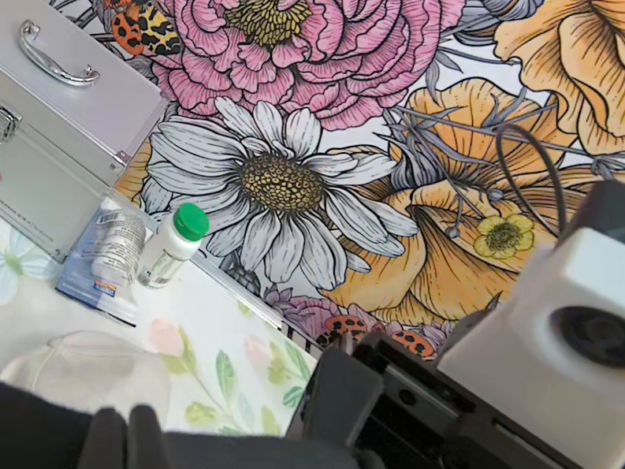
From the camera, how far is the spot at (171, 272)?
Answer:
62.0 cm
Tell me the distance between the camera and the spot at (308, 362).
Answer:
76.0 cm
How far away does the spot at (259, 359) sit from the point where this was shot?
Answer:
70.3 cm
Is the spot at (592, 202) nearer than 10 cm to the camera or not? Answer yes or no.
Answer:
no
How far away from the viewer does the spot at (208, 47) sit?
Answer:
61.6 cm
